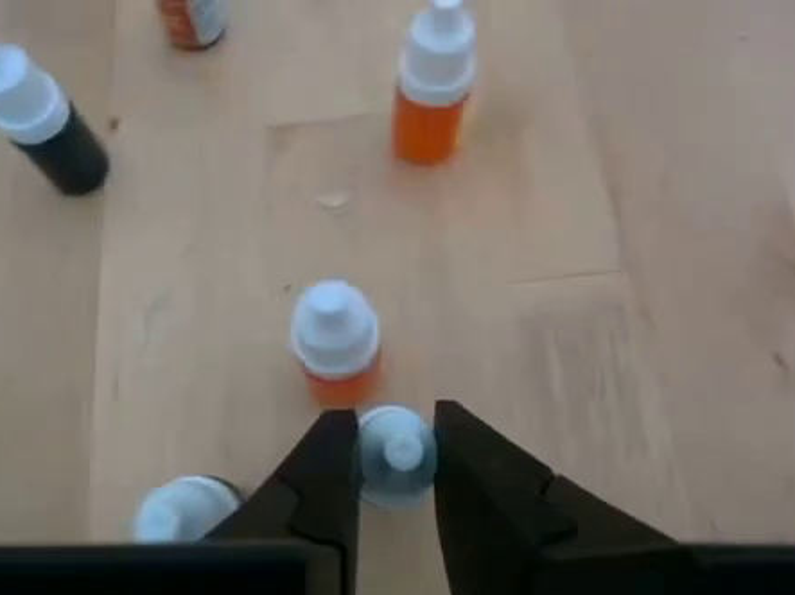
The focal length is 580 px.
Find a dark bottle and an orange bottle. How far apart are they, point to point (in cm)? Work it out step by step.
Dark bottle: pixel (33, 113), depth ≈ 13.9 cm
Orange bottle: pixel (438, 60), depth ≈ 13.4 cm
Difference across the image ≈ 9.7 cm
Depth difference = 13.9 - 13.4 = 0.5 cm
Distance = √(difference across the image² + depth difference²) = √(9.7² + 0.5²) = 9.7 cm
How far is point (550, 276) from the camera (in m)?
0.150
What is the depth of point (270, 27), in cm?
18.5
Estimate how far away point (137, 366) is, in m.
0.149
